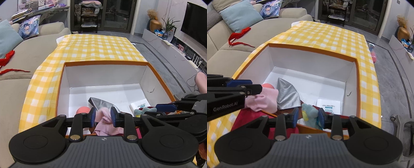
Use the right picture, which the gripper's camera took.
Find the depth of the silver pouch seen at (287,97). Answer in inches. Roughly 10.4 inches.
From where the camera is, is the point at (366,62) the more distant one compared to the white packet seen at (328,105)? yep
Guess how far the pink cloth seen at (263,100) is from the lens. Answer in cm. Depth: 16.0 centimeters.
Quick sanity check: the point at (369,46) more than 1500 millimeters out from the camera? nope
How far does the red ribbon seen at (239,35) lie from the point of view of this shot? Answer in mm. 561 millimeters, roughly.
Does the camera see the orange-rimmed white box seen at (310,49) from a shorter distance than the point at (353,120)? nope
